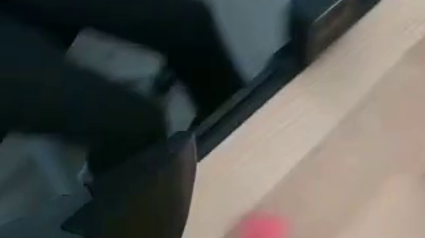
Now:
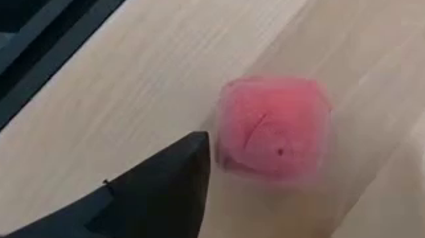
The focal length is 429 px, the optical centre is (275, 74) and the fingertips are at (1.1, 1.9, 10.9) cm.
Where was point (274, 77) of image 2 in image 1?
[265, 212]
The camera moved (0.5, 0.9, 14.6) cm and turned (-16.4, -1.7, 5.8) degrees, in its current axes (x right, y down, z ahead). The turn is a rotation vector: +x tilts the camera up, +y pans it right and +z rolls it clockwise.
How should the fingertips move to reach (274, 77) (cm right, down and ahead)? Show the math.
In image 1: (265, 212)
Lens distortion: small, but the parallax is too slight for a reliable depth
Estimated depth ≈ 12.3 cm
Right of the camera = (x - centre x) × depth / focal length = (274 - 275) × 12.3 / 429 = 0.0 cm
Down from the camera = (y - centre y) × depth / focal length = (77 - 74) × 12.3 / 429 = 0.1 cm
From the fingertips = (right, down, depth) - fingertips = (0.0, 0.1, 12.3) - (1.1, 1.9, 10.9) = (-1.1, -1.8, 1.4) cm
Between the fingers? no
